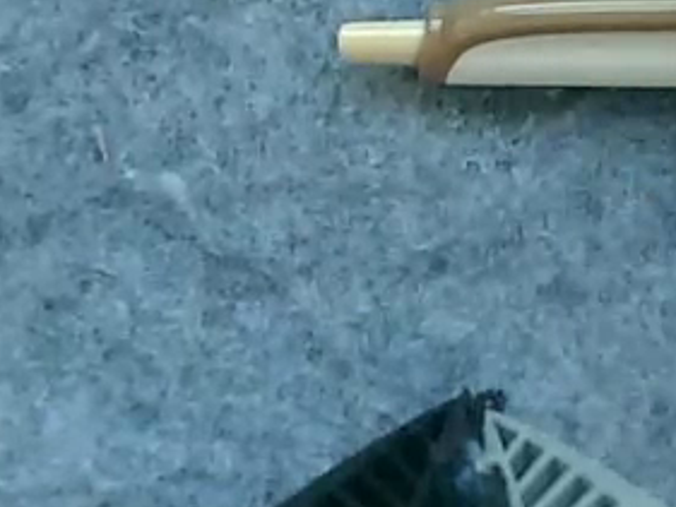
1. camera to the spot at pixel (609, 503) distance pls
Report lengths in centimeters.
Roughly 10.7 centimeters.
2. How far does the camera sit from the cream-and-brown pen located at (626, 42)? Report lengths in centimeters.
Roughly 15.9 centimeters.
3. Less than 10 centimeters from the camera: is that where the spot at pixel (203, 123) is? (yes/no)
No.
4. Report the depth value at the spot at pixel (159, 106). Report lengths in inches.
Roughly 7.6 inches.
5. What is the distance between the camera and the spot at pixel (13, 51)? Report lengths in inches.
Roughly 8.0 inches.
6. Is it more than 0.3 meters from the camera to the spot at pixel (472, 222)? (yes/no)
No.
